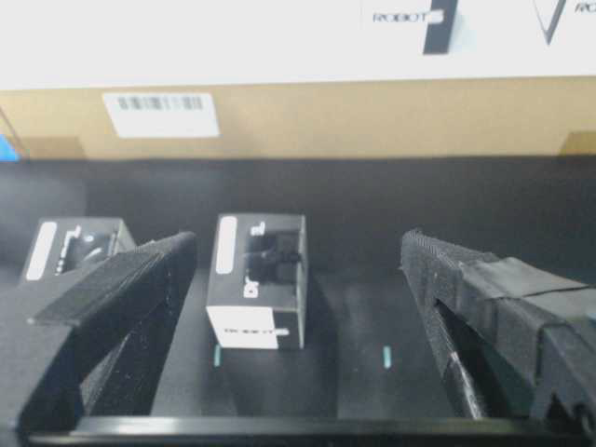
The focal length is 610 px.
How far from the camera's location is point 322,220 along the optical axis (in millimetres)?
403

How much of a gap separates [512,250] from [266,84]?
186mm

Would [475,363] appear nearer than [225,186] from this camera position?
Yes

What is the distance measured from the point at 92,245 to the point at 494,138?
0.877ft

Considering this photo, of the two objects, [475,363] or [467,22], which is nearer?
[475,363]

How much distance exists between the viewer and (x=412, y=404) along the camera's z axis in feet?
1.083

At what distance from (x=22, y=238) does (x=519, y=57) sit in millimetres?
327

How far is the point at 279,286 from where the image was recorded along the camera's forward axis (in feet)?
1.033

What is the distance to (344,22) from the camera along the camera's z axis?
34.8 cm

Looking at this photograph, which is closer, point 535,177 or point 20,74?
point 20,74

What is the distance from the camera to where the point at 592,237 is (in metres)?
0.386

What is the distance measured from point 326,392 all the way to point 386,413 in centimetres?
3.4

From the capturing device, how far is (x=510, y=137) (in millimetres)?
408

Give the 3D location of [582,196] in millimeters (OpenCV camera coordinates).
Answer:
(192, -24, 404)

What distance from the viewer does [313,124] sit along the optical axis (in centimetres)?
40.1

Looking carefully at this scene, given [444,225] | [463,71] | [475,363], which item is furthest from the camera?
[444,225]

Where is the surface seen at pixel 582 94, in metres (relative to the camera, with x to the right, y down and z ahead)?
(0.177, -0.085, 0.372)

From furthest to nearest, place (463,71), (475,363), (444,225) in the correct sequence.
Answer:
(444,225) → (463,71) → (475,363)

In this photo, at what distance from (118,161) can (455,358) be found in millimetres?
354

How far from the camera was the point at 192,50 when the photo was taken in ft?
1.150

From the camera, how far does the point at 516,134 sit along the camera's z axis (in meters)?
0.406

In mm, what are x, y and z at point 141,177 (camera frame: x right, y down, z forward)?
(-108, -39, 428)

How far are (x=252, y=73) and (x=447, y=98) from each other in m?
0.124
